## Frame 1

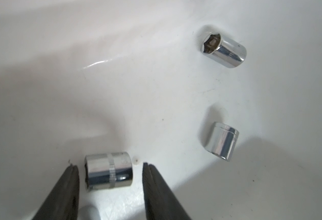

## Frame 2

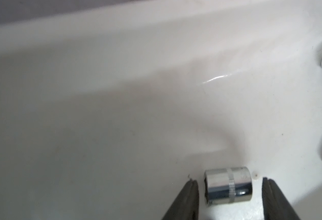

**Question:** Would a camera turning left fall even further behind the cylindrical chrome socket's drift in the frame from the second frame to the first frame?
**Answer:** No

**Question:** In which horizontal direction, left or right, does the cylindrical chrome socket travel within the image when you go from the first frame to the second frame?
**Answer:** Right

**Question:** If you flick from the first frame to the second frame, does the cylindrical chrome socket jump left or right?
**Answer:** Right

